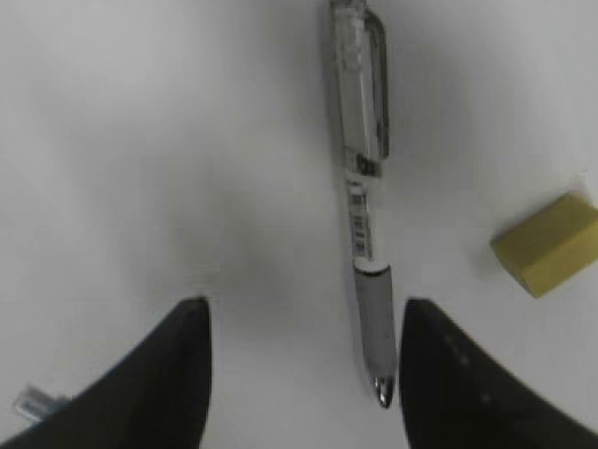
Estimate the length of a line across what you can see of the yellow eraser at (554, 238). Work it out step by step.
Real size ≈ 2.4 cm
Opposite edges: (536, 210), (576, 272)
Size in pixels = √((576 - 536)² + (272 - 210)²) = 74 px
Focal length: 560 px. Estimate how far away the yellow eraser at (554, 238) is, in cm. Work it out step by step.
Distance = focal length · real size / size in pixels = 560 · 2.4 / 74 = 18.2 cm
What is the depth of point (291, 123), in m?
0.173
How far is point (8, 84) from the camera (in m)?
0.160
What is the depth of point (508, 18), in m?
0.172
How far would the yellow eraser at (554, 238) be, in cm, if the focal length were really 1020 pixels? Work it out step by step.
Distance = focal length · real size / size in pixels = 1020 · 2.4 / 74 = 33.1 cm
